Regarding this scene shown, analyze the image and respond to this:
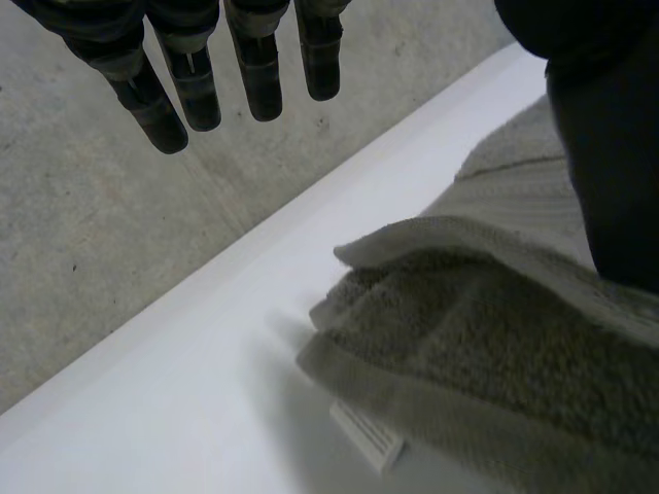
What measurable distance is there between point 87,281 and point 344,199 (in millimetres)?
361

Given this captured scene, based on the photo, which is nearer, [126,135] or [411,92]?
[126,135]

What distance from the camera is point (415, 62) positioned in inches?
28.87

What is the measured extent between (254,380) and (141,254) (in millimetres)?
387

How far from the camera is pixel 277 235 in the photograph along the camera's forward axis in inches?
20.24

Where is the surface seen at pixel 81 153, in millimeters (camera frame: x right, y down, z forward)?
(-323, -126, 520)

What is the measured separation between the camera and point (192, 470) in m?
0.208

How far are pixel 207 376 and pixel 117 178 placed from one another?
372mm

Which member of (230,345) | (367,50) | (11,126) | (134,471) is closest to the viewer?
(134,471)

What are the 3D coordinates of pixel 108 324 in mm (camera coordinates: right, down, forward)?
(-306, 103, 554)

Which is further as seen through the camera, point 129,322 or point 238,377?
point 129,322

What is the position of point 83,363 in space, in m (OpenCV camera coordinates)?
(-0.306, 0.141, 0.498)

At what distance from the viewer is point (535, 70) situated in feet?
1.971

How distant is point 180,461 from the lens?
219 millimetres

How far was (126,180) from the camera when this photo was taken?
21.51 inches

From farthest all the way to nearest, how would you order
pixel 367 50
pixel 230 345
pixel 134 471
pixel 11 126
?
pixel 367 50 > pixel 11 126 > pixel 230 345 > pixel 134 471

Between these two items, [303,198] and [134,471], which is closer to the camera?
[134,471]

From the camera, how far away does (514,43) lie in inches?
31.72

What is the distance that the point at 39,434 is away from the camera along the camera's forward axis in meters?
0.370

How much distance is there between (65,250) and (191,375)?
0.338 meters

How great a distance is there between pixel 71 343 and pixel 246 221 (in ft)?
0.948

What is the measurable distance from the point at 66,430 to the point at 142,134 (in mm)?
377

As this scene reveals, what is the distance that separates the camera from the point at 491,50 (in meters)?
0.810
